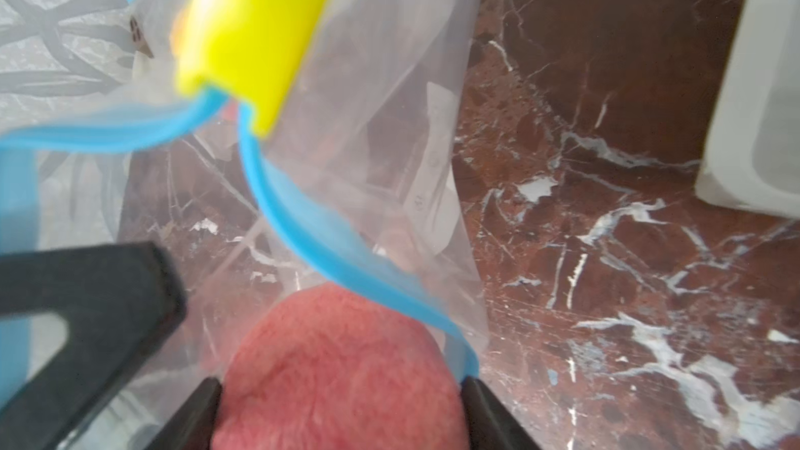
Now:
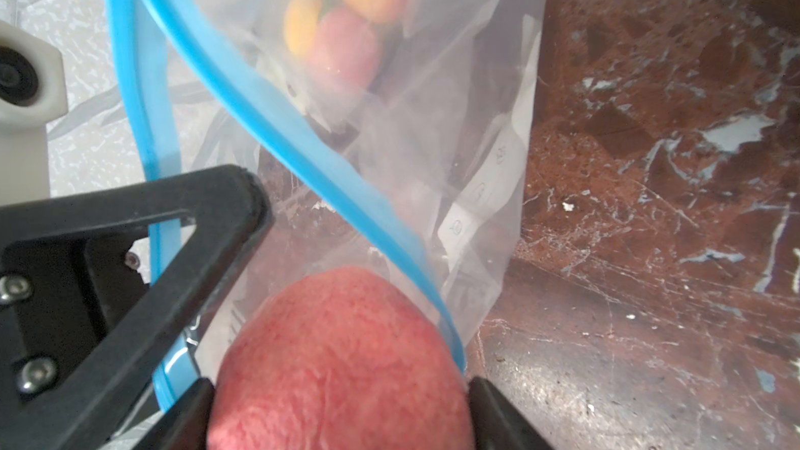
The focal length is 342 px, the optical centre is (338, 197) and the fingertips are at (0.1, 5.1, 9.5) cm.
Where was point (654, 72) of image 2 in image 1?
[488, 135]
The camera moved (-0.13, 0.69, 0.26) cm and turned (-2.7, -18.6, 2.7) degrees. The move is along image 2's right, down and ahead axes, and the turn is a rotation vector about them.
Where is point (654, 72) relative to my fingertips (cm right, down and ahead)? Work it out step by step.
Match in image 1: (488, 135)
Lens distortion: small, but non-square pixels can throw off triangulation
Estimated depth ~ 18.7 cm
Right of the camera ~ 17.4 cm
Down from the camera ~ -6.4 cm
Offset = (right, down, depth) - fingertips = (17.4, -6.4, 18.7) - (0.1, 5.1, 9.5) = (17.3, -11.5, 9.2) cm
Between the fingers? no
